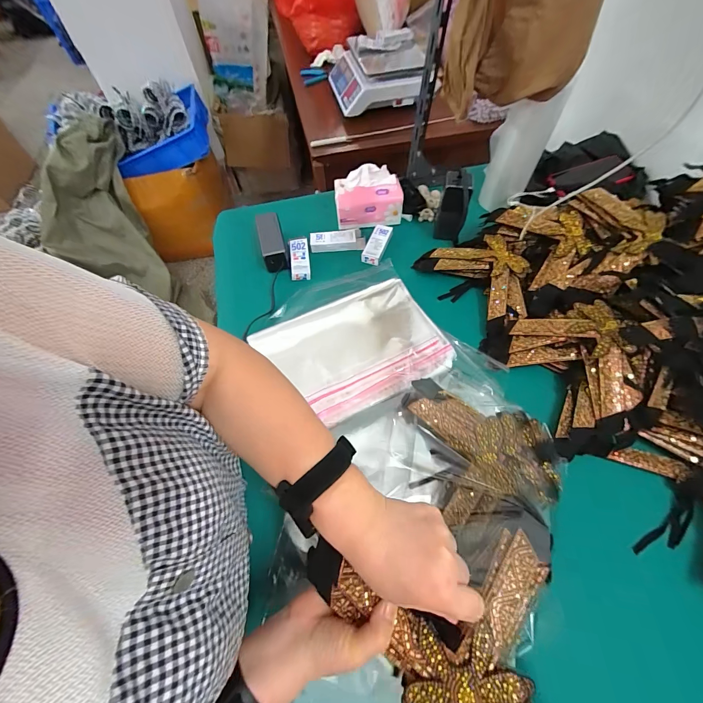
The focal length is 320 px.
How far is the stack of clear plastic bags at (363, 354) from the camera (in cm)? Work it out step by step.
Endpoints: (247, 338), (454, 355)
True size ≈ 37.3 cm
Size in pixels = √((454 − 247)² + (355 − 338)²) = 208 px
Distance = focal length × true size / size in pixels = 320 × 37.3 / 208 = 57.4 cm
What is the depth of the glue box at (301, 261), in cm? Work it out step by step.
Endpoints: (298, 238), (301, 280)
True size ≈ 9.2 cm
Size in pixels = √((301 − 298)² + (280 − 238)²) = 42 px
Distance = focal length × true size / size in pixels = 320 × 9.2 / 42 = 70.1 cm
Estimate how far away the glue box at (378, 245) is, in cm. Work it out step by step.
Endpoints: (385, 225), (367, 264)
True size ≈ 9.4 cm
Size in pixels = √((385 − 367)² + (264 − 225)²) = 43 px
Distance = focal length × true size / size in pixels = 320 × 9.4 / 43 = 70.0 cm
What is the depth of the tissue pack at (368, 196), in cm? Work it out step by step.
Endpoints: (334, 196), (403, 196)
True size ≈ 15.7 cm
Size in pixels = 403 − 334 = 69 px
Distance = focal length × true size / size in pixels = 320 × 15.7 / 69 = 72.8 cm
